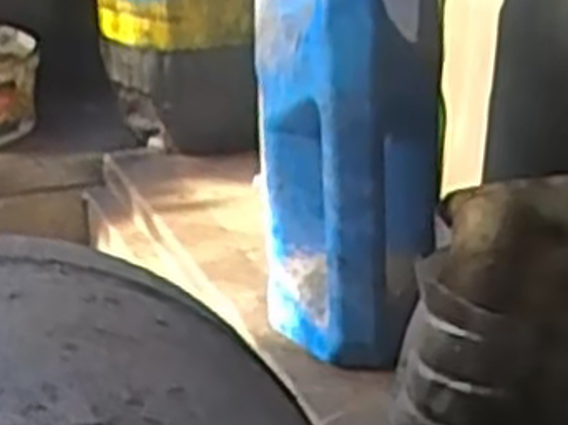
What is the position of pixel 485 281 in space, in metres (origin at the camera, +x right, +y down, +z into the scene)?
(0.118, 0.040, 0.674)

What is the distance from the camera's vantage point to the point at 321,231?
0.760 metres

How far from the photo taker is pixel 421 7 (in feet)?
2.362

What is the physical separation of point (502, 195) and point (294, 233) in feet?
0.559

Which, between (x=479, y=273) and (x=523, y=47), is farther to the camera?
(x=523, y=47)

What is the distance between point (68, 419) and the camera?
30.2 cm

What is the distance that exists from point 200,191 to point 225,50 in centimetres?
13.0

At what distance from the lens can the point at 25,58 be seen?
47.79 inches

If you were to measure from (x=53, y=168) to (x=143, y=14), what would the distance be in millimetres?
181

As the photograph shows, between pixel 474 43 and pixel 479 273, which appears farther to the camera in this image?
pixel 474 43

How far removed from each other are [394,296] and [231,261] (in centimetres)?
22.8

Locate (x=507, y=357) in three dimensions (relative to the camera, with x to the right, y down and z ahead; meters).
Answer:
(0.105, 0.068, 0.536)

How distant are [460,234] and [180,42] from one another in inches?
20.61

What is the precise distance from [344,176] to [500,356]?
19.1 centimetres

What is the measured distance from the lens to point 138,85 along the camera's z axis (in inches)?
44.65

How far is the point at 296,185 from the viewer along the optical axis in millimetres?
752

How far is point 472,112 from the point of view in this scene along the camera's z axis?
3.182 ft

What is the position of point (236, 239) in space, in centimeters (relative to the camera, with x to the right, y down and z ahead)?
(-3.9, 2.3, 98.0)

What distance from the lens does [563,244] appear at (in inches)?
26.30

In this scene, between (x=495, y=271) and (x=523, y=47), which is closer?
(x=495, y=271)

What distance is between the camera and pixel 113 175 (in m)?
1.154
